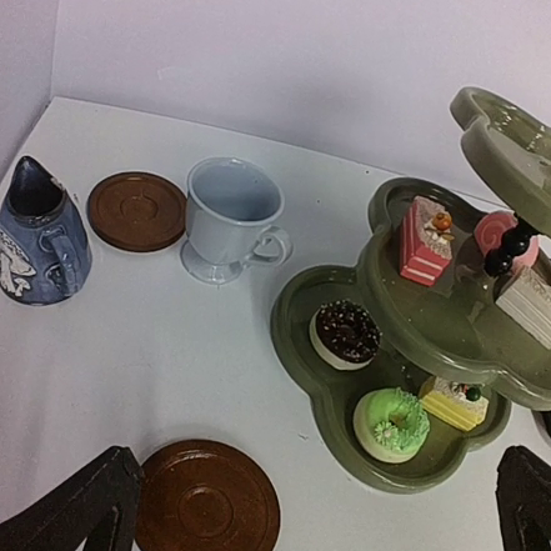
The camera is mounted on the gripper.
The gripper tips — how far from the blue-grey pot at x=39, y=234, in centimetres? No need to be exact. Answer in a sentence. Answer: From the end effector fingertips to the blue-grey pot at x=39, y=234 it is 28 centimetres.
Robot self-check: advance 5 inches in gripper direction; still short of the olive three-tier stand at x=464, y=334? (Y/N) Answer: Y
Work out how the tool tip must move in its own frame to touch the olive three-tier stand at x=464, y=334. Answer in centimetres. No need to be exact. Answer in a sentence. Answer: The fingertips will meet the olive three-tier stand at x=464, y=334 after a gripper-frame move of 10 centimetres right, 8 centimetres down and 18 centimetres forward.
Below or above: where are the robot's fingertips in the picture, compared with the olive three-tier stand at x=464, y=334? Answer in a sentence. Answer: The robot's fingertips appear below the olive three-tier stand at x=464, y=334 in the picture.
